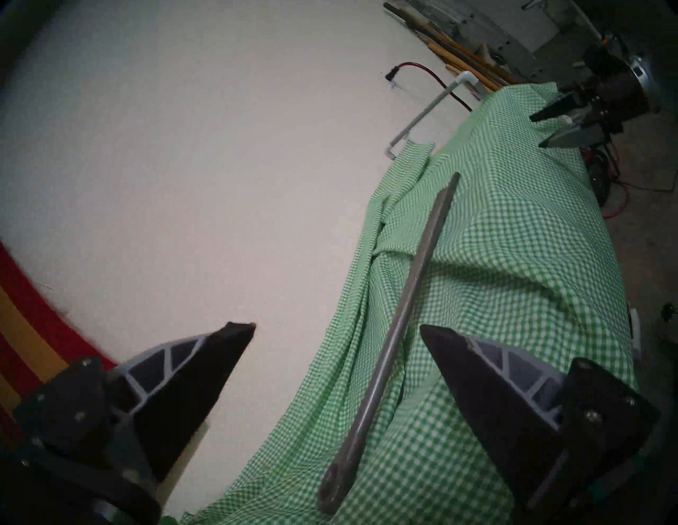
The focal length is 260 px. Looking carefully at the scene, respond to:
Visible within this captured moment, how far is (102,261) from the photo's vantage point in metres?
0.33

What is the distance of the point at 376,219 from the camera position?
530mm

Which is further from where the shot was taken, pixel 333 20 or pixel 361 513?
pixel 333 20

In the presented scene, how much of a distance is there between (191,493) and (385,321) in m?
0.35

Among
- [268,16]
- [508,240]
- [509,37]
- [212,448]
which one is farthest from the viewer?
[509,37]

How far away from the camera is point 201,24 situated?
23.00 inches

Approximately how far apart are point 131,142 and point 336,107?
1.726ft

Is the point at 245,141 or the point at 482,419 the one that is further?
the point at 245,141

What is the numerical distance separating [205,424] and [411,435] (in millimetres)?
307

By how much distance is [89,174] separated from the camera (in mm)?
348

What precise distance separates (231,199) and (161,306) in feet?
0.72

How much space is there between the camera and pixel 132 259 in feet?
1.15

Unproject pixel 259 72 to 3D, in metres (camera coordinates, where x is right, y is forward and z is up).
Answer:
(-0.204, 0.612, 0.494)

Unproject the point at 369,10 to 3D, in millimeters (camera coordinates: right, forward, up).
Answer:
(182, 1233, 1436)

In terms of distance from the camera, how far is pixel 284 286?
1.509ft

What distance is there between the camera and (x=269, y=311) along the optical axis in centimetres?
43.2

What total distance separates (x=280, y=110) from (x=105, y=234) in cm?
46.4

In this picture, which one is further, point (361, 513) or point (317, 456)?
point (317, 456)

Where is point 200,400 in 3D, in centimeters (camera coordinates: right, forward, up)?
(-4.4, 7.6, -4.5)

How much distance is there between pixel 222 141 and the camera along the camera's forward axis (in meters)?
0.49

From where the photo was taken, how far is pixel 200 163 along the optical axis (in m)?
0.45

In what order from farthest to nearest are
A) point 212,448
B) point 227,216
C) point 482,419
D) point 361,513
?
point 227,216, point 212,448, point 361,513, point 482,419

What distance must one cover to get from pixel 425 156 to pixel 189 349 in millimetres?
601
